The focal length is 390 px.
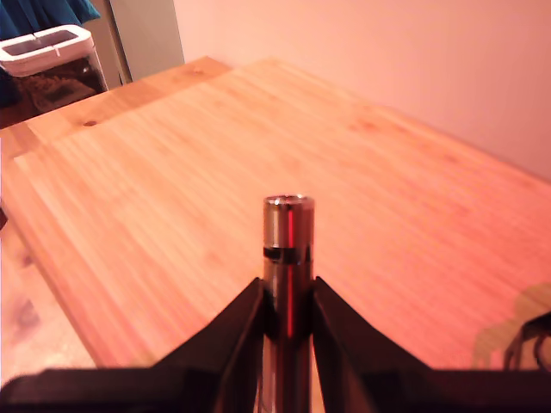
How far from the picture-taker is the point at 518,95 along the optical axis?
36.5cm

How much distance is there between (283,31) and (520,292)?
1.540 ft

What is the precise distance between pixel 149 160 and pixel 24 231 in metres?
0.093

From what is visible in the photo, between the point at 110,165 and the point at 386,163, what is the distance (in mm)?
204

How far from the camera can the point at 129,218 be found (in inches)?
9.85

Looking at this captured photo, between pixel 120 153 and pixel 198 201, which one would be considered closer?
pixel 198 201

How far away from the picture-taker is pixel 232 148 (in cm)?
30.5

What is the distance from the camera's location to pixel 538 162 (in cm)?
37.0

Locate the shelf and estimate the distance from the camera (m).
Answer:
(173, 198), 0.264 m

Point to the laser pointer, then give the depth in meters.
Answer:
[288, 259], 0.125 meters

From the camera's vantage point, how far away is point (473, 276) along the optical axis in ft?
0.718

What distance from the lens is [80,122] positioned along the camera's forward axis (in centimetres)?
59.1

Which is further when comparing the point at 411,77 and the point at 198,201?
the point at 411,77

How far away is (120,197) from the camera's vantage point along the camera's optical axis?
264mm

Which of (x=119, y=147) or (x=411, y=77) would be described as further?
(x=411, y=77)

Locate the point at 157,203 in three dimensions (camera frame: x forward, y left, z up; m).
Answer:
(0.260, 0.082, 0.002)

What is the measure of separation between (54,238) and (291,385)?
0.187 m

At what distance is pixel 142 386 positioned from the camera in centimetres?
5.4

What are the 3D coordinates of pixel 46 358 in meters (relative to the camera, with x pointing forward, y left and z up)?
(0.329, 0.196, -0.128)
